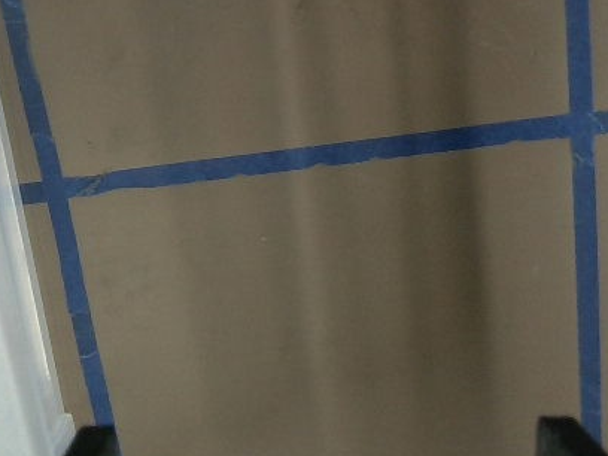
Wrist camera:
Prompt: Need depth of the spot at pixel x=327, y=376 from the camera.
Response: Approx. 341 millimetres.

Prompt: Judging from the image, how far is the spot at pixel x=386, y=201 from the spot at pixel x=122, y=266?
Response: Approx. 127 millimetres.

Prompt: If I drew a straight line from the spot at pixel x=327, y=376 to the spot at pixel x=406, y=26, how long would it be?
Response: Approx. 168 millimetres.

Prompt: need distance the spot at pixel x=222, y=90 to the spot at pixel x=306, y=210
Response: Approx. 66 millimetres.

